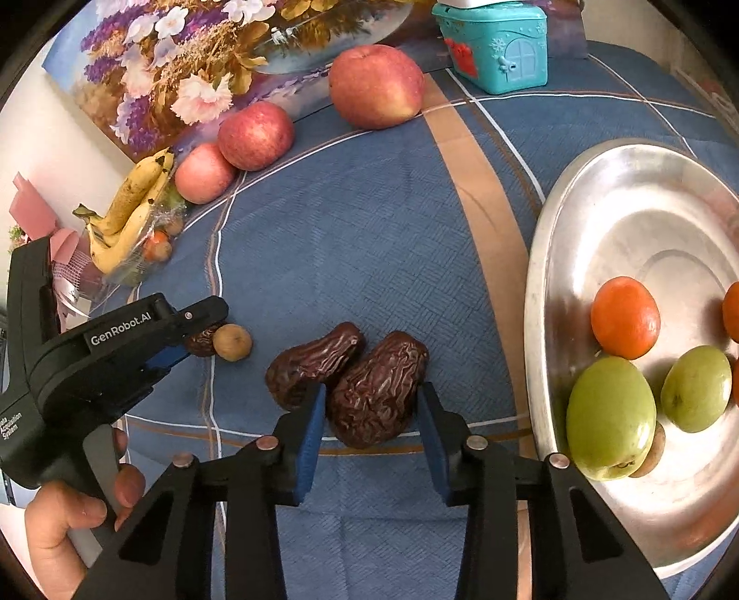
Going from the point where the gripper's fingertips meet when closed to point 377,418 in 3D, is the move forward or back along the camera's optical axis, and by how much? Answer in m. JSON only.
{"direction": "back", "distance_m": 0.020}

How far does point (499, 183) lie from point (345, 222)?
0.097 m

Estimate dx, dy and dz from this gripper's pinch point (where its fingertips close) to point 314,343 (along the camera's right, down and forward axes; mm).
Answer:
(-27, -24, 7)

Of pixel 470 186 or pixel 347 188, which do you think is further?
pixel 347 188

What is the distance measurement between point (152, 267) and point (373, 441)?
1.125 ft

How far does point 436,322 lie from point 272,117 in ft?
0.757

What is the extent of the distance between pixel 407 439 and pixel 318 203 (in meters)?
0.160

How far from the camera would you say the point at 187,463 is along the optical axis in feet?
0.198

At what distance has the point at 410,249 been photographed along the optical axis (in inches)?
5.83

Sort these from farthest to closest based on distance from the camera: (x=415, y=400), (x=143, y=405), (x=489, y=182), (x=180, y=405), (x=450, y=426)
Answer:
1. (x=143, y=405)
2. (x=180, y=405)
3. (x=489, y=182)
4. (x=415, y=400)
5. (x=450, y=426)

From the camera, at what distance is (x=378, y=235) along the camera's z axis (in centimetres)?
15.9

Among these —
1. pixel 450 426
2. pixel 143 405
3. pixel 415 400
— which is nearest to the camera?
pixel 450 426

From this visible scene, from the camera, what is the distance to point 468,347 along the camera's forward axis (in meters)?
0.126

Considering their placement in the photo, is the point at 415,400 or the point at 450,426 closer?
the point at 450,426

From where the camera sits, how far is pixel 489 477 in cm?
5.9

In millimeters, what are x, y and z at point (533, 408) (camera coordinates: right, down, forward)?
(57, 32, 82)

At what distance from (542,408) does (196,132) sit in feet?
1.334

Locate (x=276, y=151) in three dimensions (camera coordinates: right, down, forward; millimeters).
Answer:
(-87, -157, 225)

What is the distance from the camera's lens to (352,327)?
0.138 metres

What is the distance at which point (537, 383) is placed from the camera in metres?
0.084

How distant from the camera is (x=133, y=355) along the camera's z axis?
102 millimetres

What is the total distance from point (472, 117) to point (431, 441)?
210 mm

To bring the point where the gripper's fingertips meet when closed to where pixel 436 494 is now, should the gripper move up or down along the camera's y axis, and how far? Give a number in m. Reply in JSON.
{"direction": "down", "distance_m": 0.047}

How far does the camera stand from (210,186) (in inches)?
9.63

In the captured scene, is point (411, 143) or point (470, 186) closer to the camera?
point (470, 186)

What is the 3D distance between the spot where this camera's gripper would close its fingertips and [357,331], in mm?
31

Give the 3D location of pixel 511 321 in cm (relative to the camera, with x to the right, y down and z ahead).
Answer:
(6.7, 0.2, 12.1)
